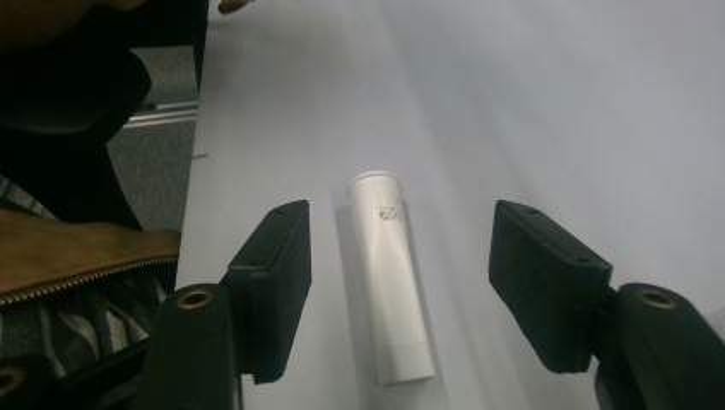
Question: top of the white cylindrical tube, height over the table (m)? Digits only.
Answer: 0.026

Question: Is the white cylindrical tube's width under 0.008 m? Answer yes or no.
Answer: No.

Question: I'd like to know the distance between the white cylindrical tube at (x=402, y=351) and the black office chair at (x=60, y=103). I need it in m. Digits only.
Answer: 0.252

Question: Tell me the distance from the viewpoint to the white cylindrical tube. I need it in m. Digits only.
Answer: 0.136

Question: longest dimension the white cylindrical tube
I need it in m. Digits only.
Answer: 0.087

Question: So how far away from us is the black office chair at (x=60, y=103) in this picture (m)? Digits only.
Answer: 0.230

